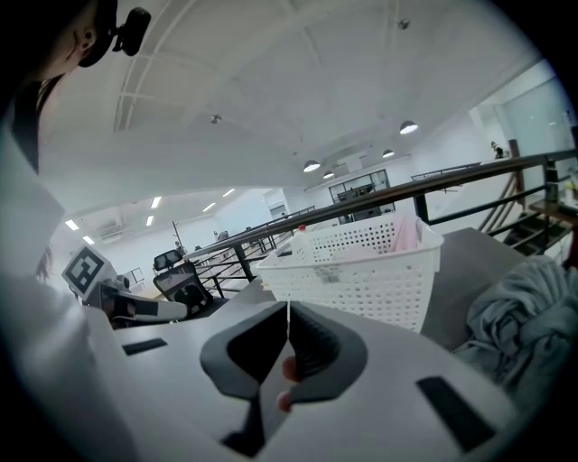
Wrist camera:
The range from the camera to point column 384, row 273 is 16.9cm.
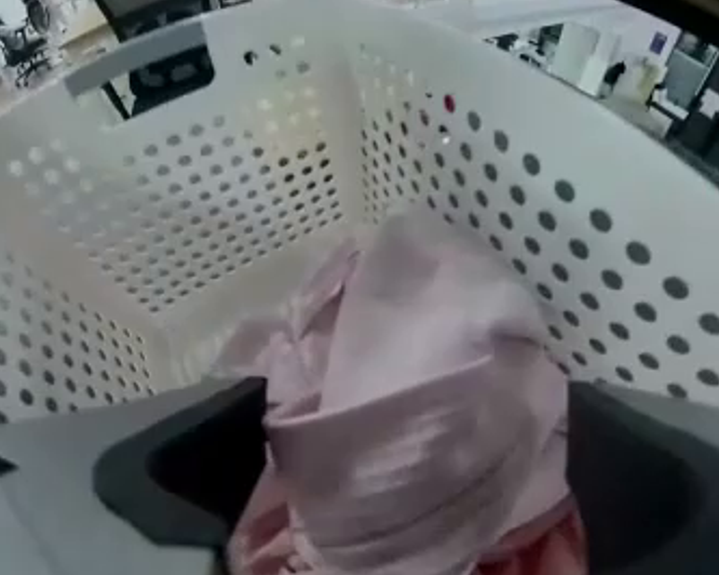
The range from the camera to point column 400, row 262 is 15.3cm.
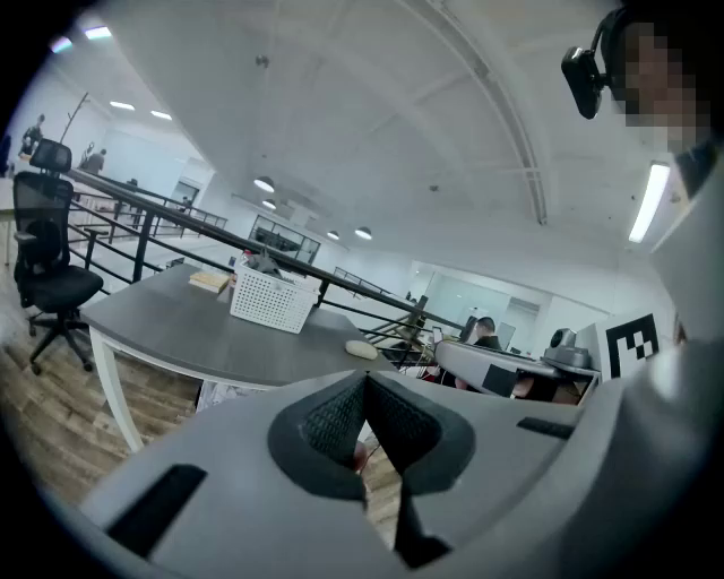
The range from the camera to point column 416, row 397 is 7.3cm.
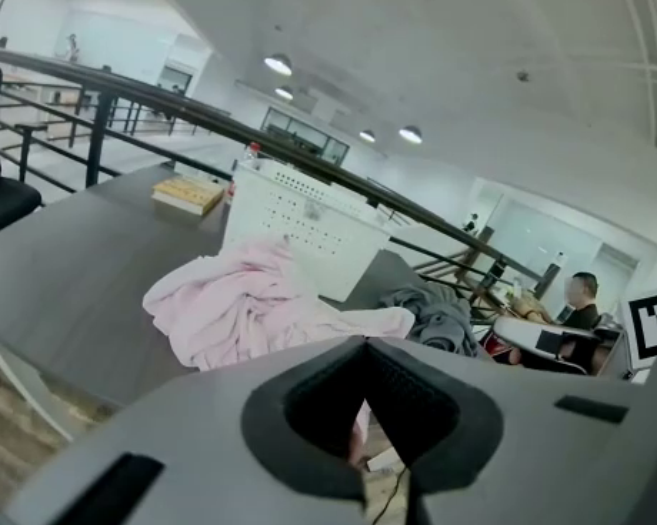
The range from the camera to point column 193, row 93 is 349.3cm.
